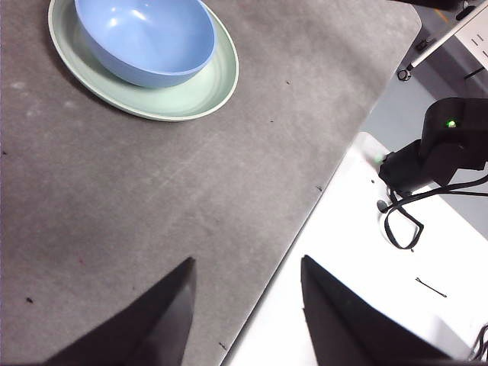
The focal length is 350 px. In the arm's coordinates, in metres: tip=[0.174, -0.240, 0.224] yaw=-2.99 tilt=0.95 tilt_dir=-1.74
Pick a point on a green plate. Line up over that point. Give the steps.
Green plate: pixel (199, 97)
Where the gripper would land: (149, 334)
Error right in the picture: about 0.018 m
Error up in the picture: about 0.253 m
Picture right, in the arm's axes = (cos(yaw), sin(yaw)) = (cos(-2.99), sin(-2.99)) = (-0.989, -0.151)
Picture up, in the arm's axes = (-sin(yaw), cos(yaw)) = (0.151, -0.989)
Move = error right * picture right + error up * picture up = 0.018 * (-0.989, -0.151) + 0.253 * (0.151, -0.989) = (0.020, -0.253) m
Goal = tip + move = (0.174, -0.240) + (0.020, -0.253) = (0.194, -0.493) m
Distance to move = sqrt(0.020^2 + (-0.253)^2) = 0.254 m
Lined up to begin with (within 0.02 m)? 0.254 >= 0.02, so no
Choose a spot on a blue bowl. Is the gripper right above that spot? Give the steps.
Blue bowl: pixel (155, 43)
Where the gripper would land: (149, 334)
Error right in the picture: about -0.041 m
Error up in the picture: about 0.302 m
Picture right, in the arm's axes = (cos(yaw), sin(yaw)) = (cos(-2.99), sin(-2.99)) = (-0.989, -0.151)
Picture up, in the arm's axes = (-sin(yaw), cos(yaw)) = (0.151, -0.989)
Move = error right * picture right + error up * picture up = -0.041 * (-0.989, -0.151) + 0.302 * (0.151, -0.989) = (0.086, -0.292) m
Goal = tip + move = (0.174, -0.240) + (0.086, -0.292) = (0.260, -0.532) m
Distance to move = sqrt(0.086^2 + (-0.292)^2) = 0.304 m
Lined up (within 0.02 m)? 0.304 >= 0.02, so no
